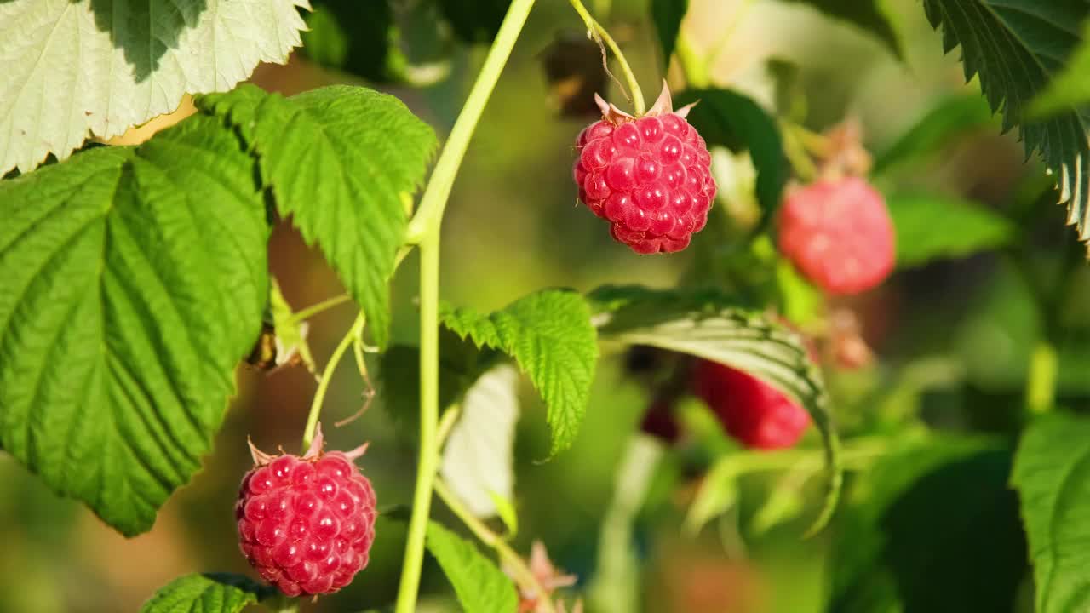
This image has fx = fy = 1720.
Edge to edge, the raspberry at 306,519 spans 1.9 centimetres.
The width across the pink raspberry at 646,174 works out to 1.9 centimetres.
